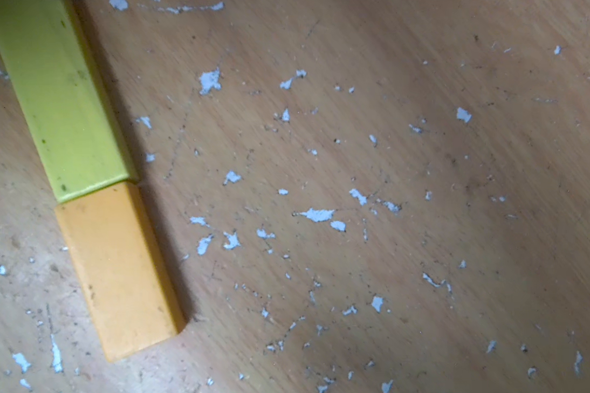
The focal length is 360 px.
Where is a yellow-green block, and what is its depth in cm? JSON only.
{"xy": [45, 52], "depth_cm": 14.0}
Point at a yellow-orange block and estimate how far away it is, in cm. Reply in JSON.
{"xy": [103, 220], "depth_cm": 13.9}
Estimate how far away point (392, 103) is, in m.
0.17
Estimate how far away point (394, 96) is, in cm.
16.6
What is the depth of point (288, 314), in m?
0.16
